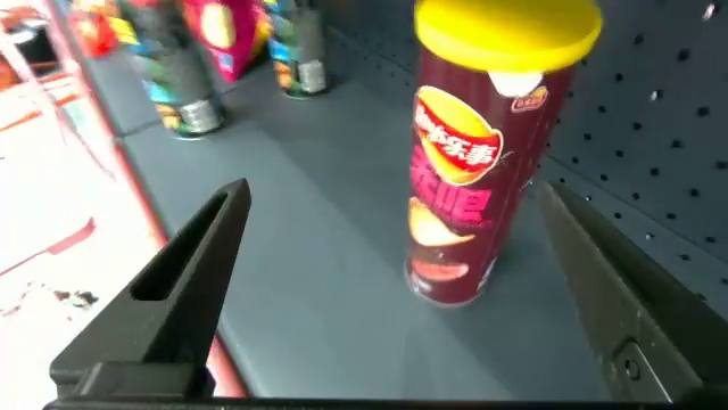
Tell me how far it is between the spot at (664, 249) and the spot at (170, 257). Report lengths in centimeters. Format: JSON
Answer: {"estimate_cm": 32.7}
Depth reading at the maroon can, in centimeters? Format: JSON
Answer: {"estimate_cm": 17.5}
